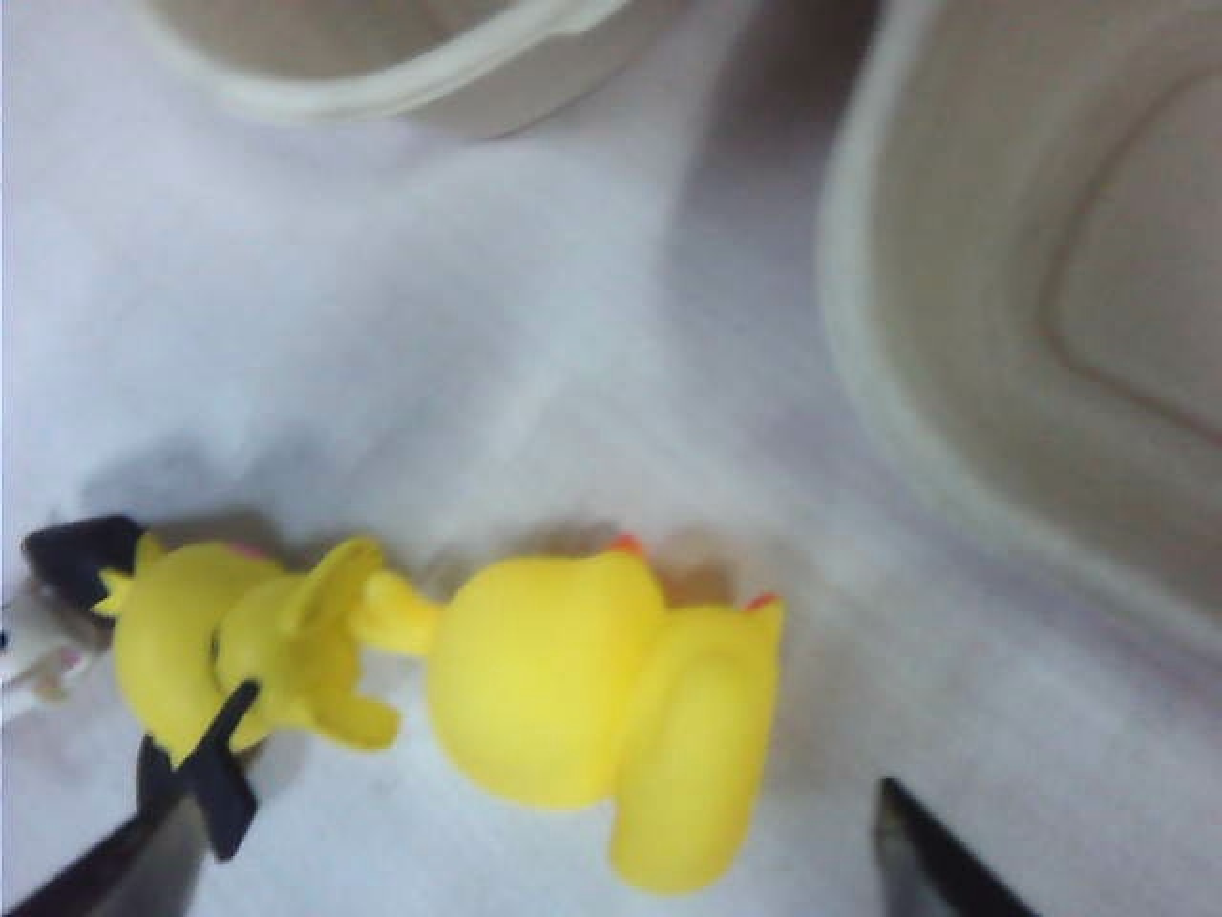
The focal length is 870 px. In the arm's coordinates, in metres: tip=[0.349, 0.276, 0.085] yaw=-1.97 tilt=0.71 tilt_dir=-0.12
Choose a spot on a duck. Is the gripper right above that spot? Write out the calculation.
Duck: at (592, 719)
Going straight down, the gripper lands at: (590, 756)
Gap right in the picture: about 0.000 m
Gap up in the picture: about 0.004 m
Picture right, in the arm's axes = (cos(yaw), sin(yaw)) = (cos(-1.97), sin(-1.97)) = (-0.389, -0.921)
Picture up, in the arm's axes = (-sin(yaw), cos(yaw)) = (0.921, -0.389)
Move = gap right * picture right + gap up * picture up = 0.000 * (-0.389, -0.921) + 0.004 * (0.921, -0.389) = (0.004, -0.002) m
New position = tip + move = (0.349, 0.276) + (0.004, -0.002) = (0.353, 0.274) m
Length of the move = sqrt(0.004^2 + (-0.002)^2) = 0.004 m
Lined up (within 0.02 m)? 0.004 < 0.02, so yes
